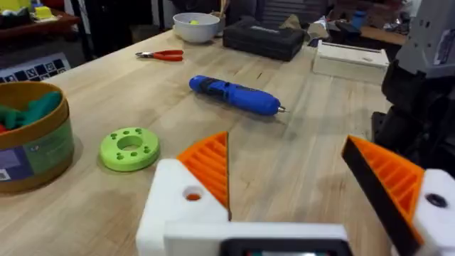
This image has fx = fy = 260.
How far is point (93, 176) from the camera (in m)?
0.369
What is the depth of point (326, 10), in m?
1.813
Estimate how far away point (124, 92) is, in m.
0.569
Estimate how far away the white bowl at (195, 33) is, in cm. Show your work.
Real size ≈ 13.5 cm
Edge pixels: (175, 28), (217, 28)
Size in pixels = 217 - 175 = 42 px
Depth = focal length × real size / size in pixels = 260 × 13.5 / 42 = 83.6 cm
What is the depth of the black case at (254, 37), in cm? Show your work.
Real size ≈ 24.7 cm
Edge pixels: (224, 31), (301, 47)
Size in pixels = √((301 - 224)² + (47 - 31)²) = 79 px
Depth = focal length × real size / size in pixels = 260 × 24.7 / 79 = 81.3 cm
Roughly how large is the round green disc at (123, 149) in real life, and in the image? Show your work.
Real size ≈ 8.4 cm
Edge pixels: (100, 149), (158, 149)
Size in pixels = 158 - 100 = 58 px
